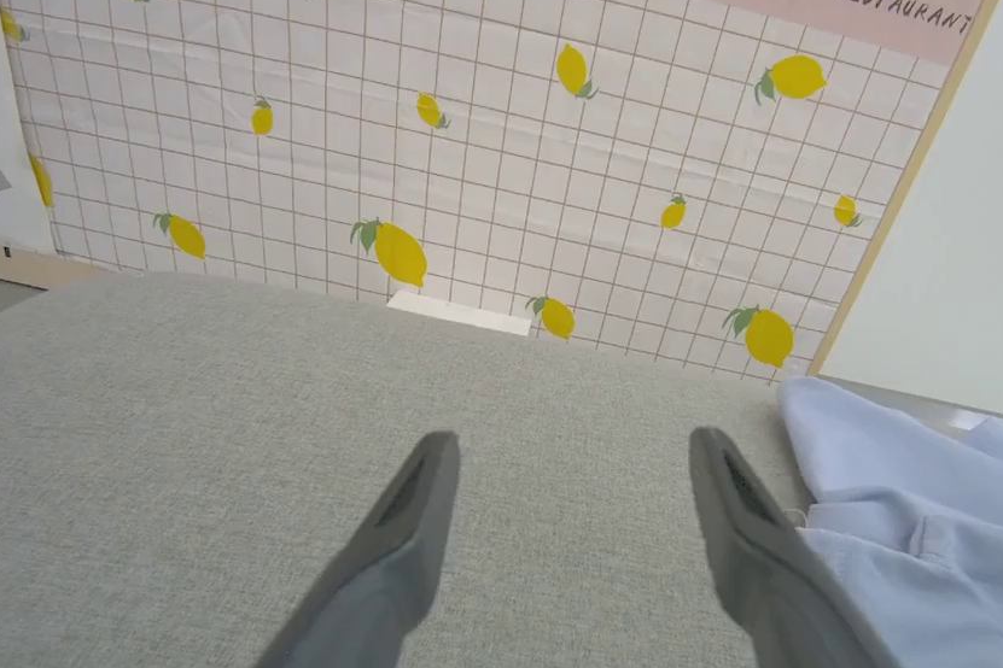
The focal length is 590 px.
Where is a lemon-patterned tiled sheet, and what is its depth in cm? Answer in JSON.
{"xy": [604, 164], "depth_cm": 82.2}
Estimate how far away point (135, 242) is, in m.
0.948
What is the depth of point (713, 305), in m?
0.920
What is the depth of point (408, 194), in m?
0.868
